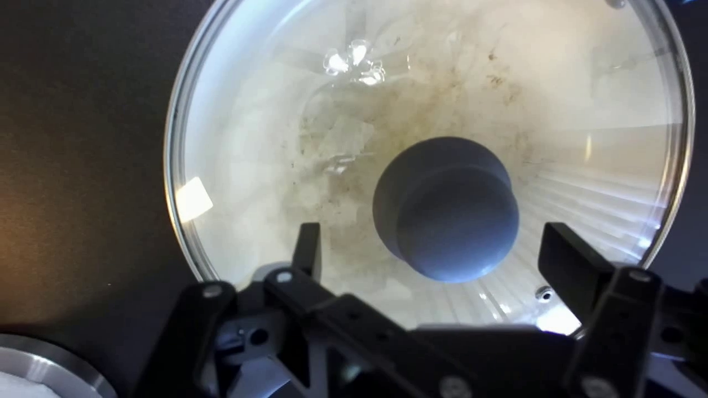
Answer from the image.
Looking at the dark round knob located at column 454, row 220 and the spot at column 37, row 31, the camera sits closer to the dark round knob located at column 454, row 220.
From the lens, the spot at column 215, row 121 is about 9.4in away.
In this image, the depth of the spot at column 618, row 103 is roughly 9.5in.
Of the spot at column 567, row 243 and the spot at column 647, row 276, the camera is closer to the spot at column 647, row 276.
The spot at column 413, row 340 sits 3.3in from the camera.
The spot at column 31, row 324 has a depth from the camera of 12.4in.
